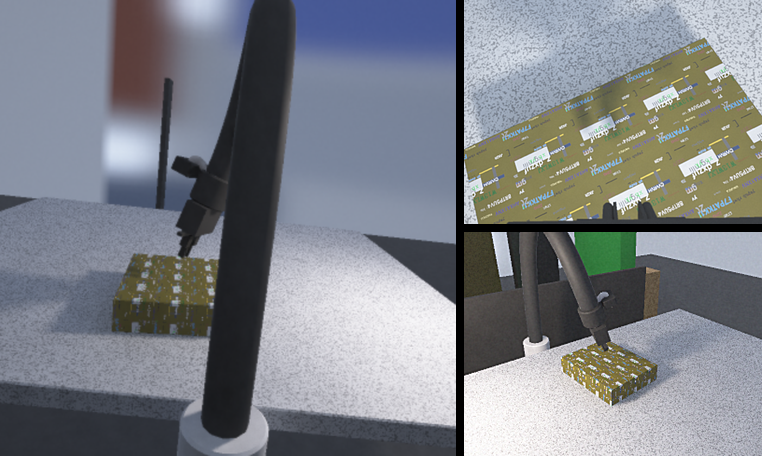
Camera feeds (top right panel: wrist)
What is the depth value of the box located at x=629, y=149? Answer in cm. Answer in JSON. Answer: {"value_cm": 17.5}
What depth does the camera see point x=734, y=197 at? Answer in cm. Answer in JSON. Answer: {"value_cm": 15.7}
What depth does the camera see point x=500, y=145 at? Answer in cm. Answer in JSON. Answer: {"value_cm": 18.7}
What is the depth value of point x=619, y=119? Answer in cm. Answer in JSON. Answer: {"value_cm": 18.3}
how far is it the box located at x=629, y=149 to point x=525, y=135
Answer in cm. Answer in JSON. Answer: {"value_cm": 8.5}
What distance is point x=504, y=41 from the camera at? Answer in cm. Answer in JSON. Answer: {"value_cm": 28.4}
